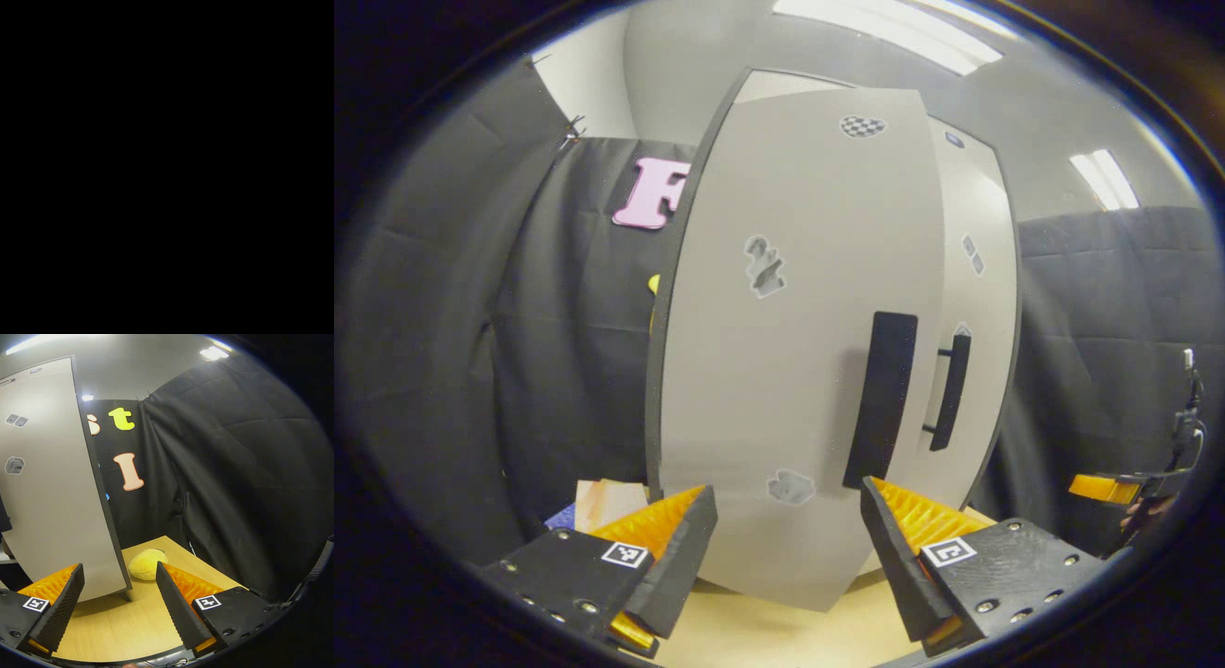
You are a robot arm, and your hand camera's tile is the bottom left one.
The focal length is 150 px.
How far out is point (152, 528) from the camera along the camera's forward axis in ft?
3.886

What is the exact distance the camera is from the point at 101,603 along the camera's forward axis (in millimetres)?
402

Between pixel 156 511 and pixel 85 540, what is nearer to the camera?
pixel 85 540

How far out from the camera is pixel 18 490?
17.2 cm

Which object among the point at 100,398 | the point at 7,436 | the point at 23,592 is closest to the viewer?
the point at 23,592

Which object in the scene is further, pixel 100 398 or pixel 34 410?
pixel 100 398

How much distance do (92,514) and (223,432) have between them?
0.805 m

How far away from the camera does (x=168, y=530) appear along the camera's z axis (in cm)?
120.2

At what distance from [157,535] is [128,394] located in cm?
158.4

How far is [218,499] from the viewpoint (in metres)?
0.874

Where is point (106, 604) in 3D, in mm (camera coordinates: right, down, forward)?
(-189, 457, 399)

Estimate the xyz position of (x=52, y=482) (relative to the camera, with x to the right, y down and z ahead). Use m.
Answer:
(-0.222, -0.045, 0.226)

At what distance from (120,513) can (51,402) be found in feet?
2.912

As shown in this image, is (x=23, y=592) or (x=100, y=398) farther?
(x=100, y=398)

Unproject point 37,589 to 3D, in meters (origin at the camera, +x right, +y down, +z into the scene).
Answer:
(-0.088, 0.078, 0.058)

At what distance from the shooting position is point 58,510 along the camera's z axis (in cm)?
23.9

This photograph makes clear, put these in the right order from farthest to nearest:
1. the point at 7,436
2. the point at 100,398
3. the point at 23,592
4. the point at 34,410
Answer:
the point at 100,398 → the point at 34,410 → the point at 7,436 → the point at 23,592

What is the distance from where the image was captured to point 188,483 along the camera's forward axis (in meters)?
1.063

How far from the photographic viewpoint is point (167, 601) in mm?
101

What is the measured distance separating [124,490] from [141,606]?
831mm

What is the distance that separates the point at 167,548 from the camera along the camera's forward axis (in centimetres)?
81.7

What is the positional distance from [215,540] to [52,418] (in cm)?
106.1

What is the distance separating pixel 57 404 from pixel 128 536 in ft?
3.307
